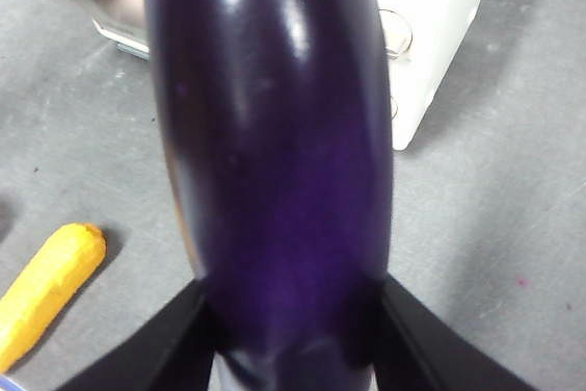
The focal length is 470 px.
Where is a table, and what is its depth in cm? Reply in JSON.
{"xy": [511, 234], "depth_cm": 40.2}
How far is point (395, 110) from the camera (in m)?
0.38
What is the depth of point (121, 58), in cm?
54.1
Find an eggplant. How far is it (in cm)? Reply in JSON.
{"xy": [273, 151], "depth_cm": 7.4}
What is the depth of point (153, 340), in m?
0.08
